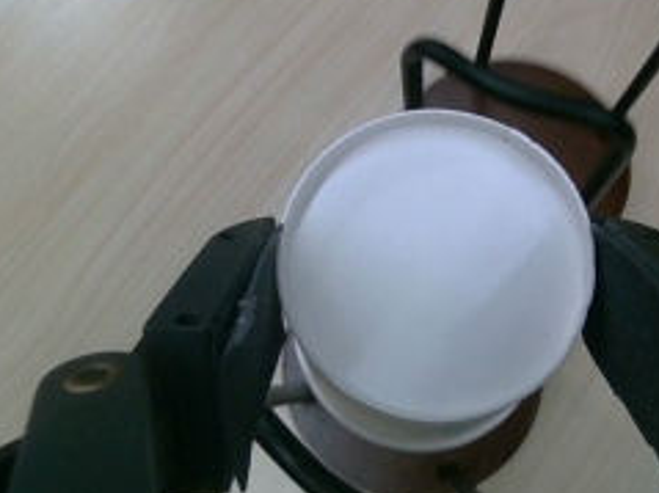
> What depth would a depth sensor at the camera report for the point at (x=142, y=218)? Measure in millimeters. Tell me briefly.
289 mm from the camera.
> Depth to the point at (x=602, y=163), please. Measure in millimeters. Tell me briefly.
Estimated at 164 mm.
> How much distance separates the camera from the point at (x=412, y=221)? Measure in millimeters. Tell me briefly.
Looks like 91 mm.
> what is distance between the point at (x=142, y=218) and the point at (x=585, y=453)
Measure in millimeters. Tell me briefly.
Around 222 mm, point to point.
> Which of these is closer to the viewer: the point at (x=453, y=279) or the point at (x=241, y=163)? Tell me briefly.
The point at (x=453, y=279), I think.
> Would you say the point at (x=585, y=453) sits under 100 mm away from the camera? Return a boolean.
false
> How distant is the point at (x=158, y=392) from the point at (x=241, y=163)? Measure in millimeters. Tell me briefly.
Roughly 228 mm in a straight line.
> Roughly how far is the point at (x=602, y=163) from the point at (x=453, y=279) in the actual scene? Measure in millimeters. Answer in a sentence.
They're about 100 mm apart.
